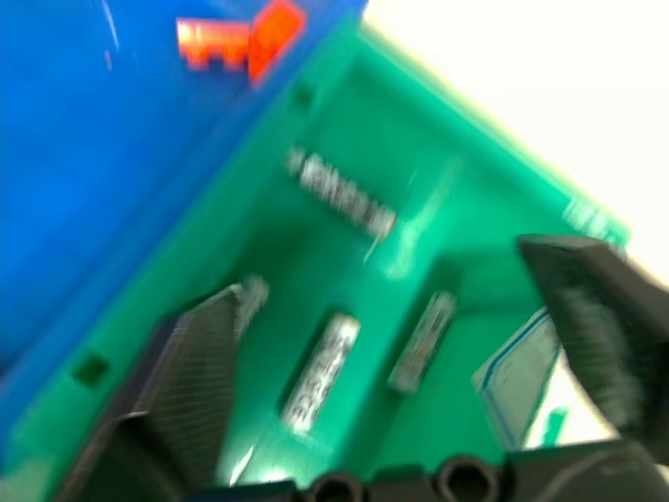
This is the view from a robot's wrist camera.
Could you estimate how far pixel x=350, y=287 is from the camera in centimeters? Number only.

19.3

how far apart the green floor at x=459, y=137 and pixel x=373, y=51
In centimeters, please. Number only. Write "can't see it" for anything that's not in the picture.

4.0

